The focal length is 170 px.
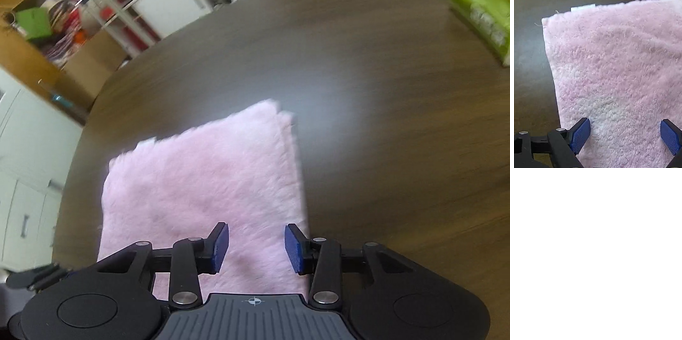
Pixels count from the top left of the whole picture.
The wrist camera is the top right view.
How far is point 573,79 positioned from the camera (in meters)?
0.183

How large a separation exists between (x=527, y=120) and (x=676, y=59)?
0.189 metres

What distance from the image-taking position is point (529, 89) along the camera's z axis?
0.638ft

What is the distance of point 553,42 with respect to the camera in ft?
0.688

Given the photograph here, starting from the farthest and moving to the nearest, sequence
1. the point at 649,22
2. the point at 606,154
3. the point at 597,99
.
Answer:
the point at 649,22
the point at 597,99
the point at 606,154

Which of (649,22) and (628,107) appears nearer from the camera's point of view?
(628,107)

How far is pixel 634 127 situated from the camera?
158 mm

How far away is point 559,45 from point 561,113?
8.5cm

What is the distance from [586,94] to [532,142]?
9.0cm

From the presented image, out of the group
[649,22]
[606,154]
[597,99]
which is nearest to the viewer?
[606,154]

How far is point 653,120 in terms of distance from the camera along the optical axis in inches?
6.33

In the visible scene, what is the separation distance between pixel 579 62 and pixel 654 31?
0.354 ft

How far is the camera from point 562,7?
0.254 meters

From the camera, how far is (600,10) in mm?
233

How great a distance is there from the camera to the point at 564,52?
0.658ft

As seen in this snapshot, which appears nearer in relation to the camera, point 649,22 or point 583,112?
point 583,112

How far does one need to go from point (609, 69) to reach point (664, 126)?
0.089 meters

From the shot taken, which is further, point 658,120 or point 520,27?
point 520,27

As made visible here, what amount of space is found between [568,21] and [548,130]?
0.145 metres

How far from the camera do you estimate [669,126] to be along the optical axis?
0.379ft

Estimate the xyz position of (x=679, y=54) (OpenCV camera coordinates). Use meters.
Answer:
(0.100, -0.037, 0.192)

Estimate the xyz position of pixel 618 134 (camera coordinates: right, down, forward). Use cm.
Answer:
(1.9, 4.8, 15.7)

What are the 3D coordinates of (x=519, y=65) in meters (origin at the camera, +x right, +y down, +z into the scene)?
(-0.105, -0.024, 0.210)
